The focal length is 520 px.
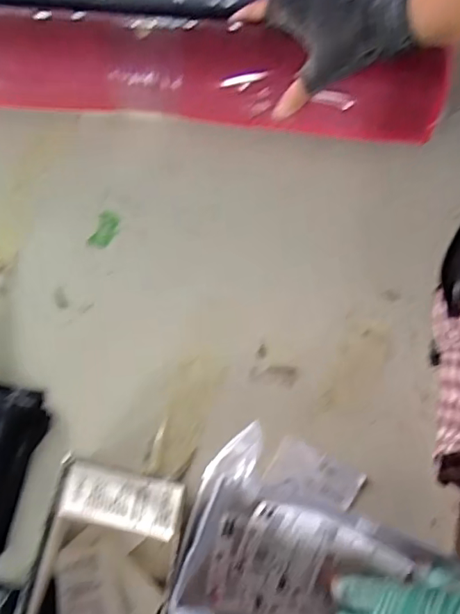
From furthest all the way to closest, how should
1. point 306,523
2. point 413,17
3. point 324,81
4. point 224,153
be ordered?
1. point 224,153
2. point 324,81
3. point 413,17
4. point 306,523

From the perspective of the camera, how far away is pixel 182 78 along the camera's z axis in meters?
0.54

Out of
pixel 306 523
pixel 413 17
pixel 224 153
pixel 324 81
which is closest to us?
pixel 306 523

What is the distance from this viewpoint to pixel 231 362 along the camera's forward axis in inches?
19.21

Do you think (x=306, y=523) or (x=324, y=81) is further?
(x=324, y=81)

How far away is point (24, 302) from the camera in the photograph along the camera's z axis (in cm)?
49.6

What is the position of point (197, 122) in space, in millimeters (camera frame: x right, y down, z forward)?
(-36, -183, 572)

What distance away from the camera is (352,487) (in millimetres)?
445

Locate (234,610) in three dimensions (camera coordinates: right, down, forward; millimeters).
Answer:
(5, 242, 381)

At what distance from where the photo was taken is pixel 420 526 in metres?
0.44

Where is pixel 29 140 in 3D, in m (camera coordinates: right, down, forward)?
(-0.209, -0.167, 0.554)

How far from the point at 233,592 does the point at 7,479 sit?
214 mm

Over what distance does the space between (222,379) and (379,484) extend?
16.6 centimetres

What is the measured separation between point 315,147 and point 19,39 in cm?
30.6

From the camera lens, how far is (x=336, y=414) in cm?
47.8

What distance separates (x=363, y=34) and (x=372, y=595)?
1.458ft

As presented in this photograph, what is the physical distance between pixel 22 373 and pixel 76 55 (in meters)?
0.31

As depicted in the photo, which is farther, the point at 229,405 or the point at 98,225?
the point at 98,225

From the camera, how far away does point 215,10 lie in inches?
23.01

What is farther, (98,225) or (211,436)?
(98,225)

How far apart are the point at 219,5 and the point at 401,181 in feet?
0.83

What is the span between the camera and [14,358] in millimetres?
469

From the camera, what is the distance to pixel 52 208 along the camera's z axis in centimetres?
53.4
